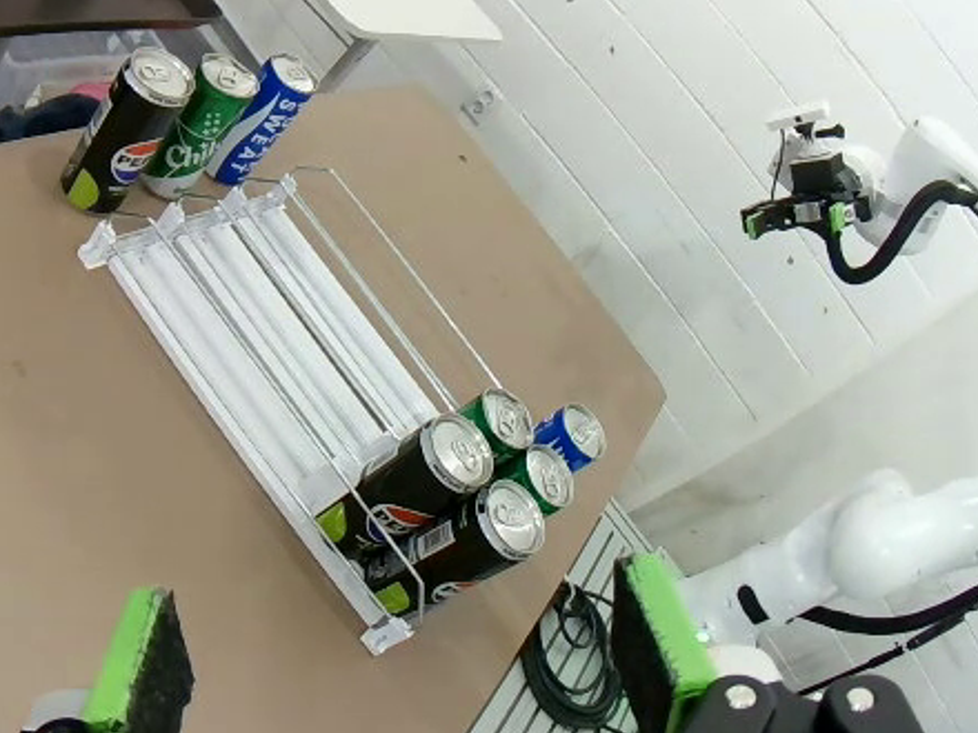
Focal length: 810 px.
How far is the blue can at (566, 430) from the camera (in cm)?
65.1
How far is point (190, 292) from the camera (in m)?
0.63
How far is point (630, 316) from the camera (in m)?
2.13
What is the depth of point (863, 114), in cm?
164.8
